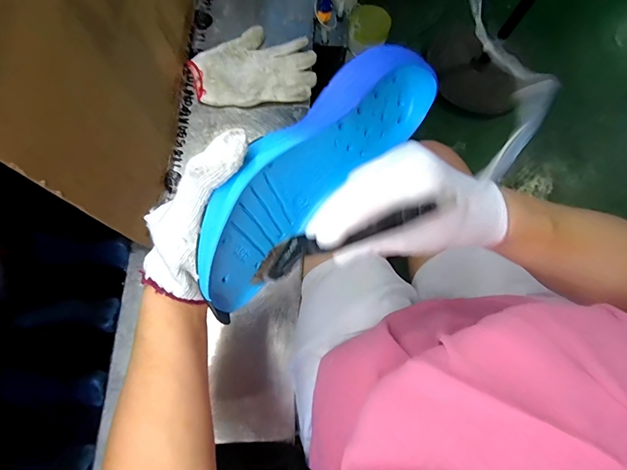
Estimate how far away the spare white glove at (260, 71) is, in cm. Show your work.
Opposite edges: (189, 67), (317, 56)
Actual size: about 20.2 cm
Size in the image = sqrt((317 - 189)^2 + (67 - 56)^2) = 128 px
Focal length: about 370 px
Depth = focal length * actual size / size in the image = 370 * 20.2 / 128 = 58.4 cm
